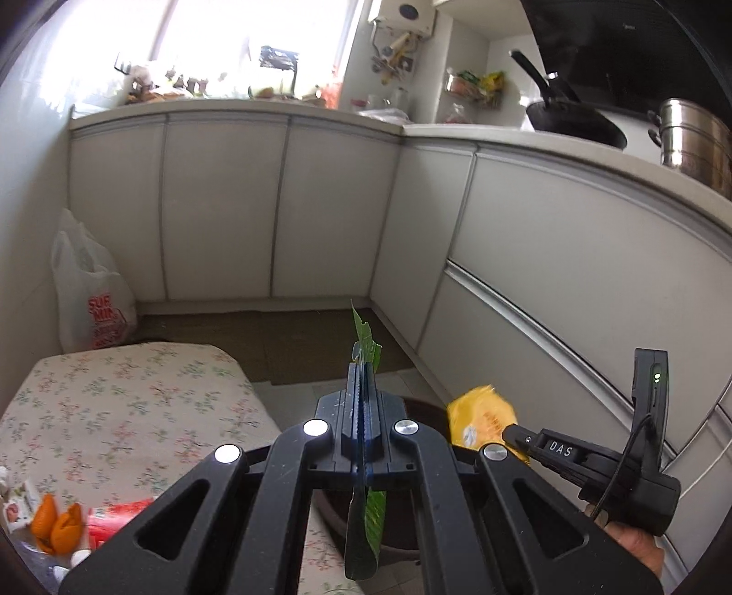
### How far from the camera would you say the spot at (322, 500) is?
About 25.4 cm

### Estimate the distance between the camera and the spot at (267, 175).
About 79.0 cm

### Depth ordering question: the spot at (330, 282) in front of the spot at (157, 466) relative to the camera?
No

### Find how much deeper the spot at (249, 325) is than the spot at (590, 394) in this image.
About 61.6 cm

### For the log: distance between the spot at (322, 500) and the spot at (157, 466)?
About 21.9 cm

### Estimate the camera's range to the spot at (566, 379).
About 40.5 cm

